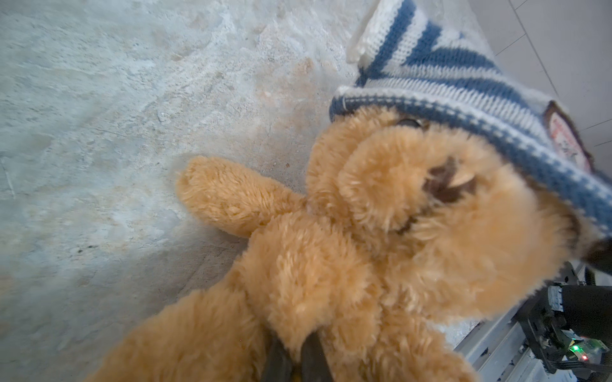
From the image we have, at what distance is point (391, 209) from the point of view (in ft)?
0.234

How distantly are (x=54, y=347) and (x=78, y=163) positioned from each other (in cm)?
9.7

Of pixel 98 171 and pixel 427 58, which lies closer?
pixel 427 58

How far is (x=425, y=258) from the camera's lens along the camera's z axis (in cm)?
7.2

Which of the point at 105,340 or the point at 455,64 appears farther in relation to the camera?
the point at 105,340

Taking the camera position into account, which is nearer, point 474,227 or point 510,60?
point 474,227

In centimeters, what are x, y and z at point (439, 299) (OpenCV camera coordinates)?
(5.4, 3.4, 8.0)

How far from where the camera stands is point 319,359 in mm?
67

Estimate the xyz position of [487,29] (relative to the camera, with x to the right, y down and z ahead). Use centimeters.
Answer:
(48.5, -41.0, 54.0)

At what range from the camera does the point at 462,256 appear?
6.8cm

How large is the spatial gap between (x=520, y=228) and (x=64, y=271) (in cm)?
20.9

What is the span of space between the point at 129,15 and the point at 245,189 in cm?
17.2

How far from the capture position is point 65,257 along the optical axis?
0.121 meters

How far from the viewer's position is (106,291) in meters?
0.124

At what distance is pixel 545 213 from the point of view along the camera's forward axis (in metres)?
0.072

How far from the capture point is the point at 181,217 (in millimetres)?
149

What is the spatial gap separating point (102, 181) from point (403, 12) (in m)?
0.193

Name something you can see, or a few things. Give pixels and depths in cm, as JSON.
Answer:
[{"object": "bear", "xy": [364, 247], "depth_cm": 8.6}]
